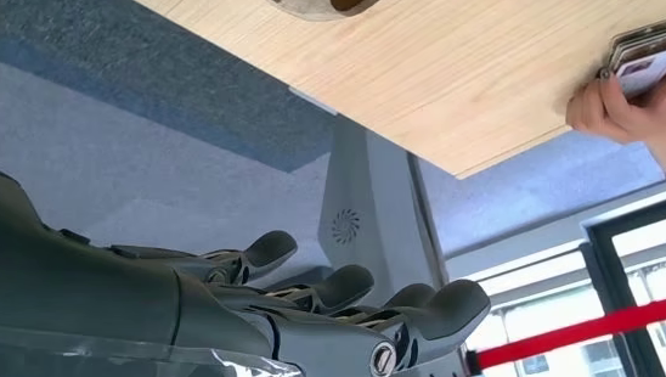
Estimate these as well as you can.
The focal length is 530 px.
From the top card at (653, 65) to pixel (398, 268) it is 88.4 centimetres.
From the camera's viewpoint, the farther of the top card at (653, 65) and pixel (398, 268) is pixel (398, 268).
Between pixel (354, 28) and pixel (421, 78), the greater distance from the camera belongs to pixel (421, 78).
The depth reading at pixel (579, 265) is 347.5 centimetres.
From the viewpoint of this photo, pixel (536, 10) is 37.1 centimetres away.
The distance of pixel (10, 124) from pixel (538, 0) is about 173.1 centimetres.
